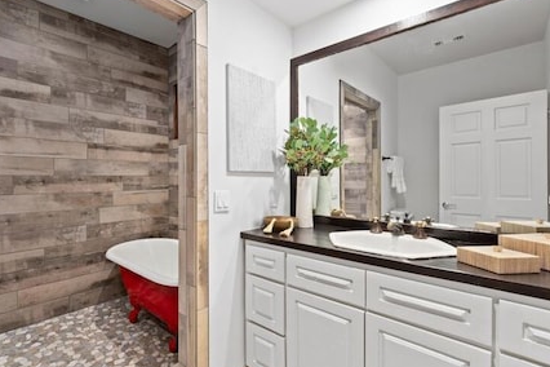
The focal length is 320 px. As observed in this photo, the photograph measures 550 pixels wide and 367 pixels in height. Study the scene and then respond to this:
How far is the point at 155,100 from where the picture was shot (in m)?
3.24

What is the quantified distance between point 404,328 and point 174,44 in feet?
10.5

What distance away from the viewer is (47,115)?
2343 mm

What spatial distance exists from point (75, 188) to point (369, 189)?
236 centimetres

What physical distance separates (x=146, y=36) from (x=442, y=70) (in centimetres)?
259

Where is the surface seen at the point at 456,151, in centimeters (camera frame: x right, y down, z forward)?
(93, -17, 191)

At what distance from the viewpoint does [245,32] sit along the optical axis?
201 cm

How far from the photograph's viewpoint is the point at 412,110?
2.05 metres

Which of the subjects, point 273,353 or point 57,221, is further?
point 57,221

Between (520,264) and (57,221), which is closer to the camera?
(520,264)

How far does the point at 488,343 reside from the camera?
125 centimetres

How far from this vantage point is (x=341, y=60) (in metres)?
2.22

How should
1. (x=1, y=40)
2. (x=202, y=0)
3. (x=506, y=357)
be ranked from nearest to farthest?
(x=506, y=357), (x=202, y=0), (x=1, y=40)

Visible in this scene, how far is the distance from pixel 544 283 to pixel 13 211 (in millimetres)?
3010

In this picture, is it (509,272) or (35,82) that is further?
(35,82)

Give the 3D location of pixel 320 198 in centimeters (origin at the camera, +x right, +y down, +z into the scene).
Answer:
(29, 10, 234)

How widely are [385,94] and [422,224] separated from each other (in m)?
0.81

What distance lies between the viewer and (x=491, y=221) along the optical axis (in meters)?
1.80

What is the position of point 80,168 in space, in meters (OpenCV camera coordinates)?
(-1.74, -0.13, 2.60)

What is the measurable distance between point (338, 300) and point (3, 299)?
2.41 meters

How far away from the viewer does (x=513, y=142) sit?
5.72 feet

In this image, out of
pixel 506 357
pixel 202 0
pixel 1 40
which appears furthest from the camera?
pixel 1 40

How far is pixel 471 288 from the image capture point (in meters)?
1.28
